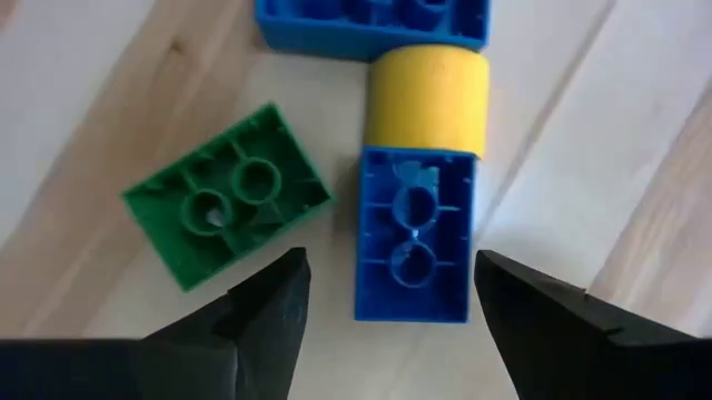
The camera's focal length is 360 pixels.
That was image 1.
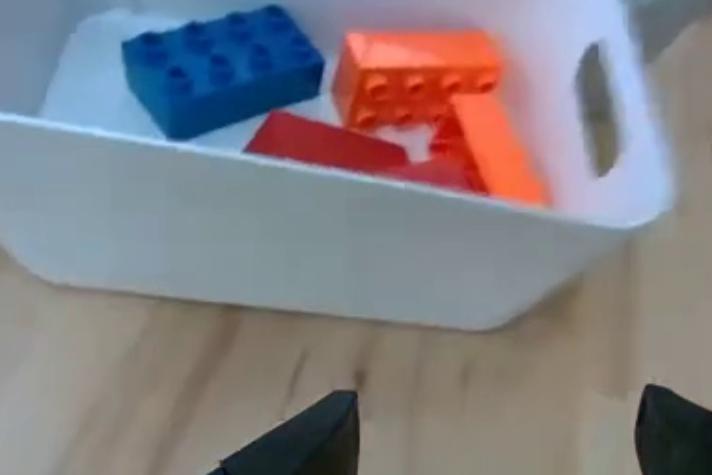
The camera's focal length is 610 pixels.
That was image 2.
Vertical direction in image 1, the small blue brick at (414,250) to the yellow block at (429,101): up.
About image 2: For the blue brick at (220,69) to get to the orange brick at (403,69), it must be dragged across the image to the right.
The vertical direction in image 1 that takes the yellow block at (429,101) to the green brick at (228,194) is down.
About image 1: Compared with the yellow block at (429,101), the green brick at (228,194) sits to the left in the photo.
